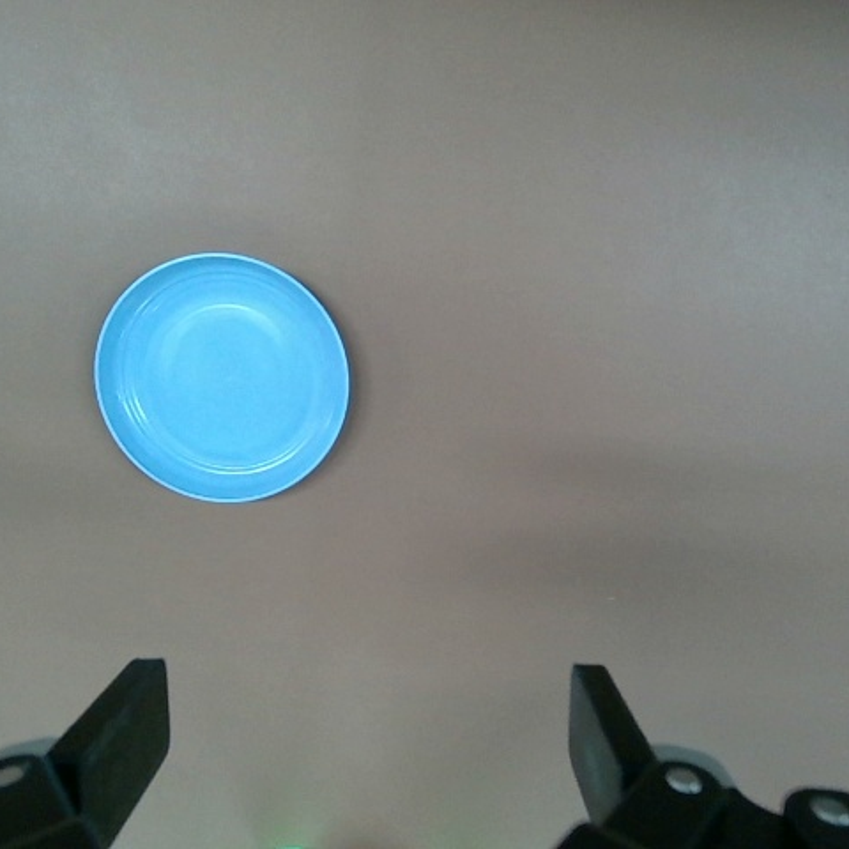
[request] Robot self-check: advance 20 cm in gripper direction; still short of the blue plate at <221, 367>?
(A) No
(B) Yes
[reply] B
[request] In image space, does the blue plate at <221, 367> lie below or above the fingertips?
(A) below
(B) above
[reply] B
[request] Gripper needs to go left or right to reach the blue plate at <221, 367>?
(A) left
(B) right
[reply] A
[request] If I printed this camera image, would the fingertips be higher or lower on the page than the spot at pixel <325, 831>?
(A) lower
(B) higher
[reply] B
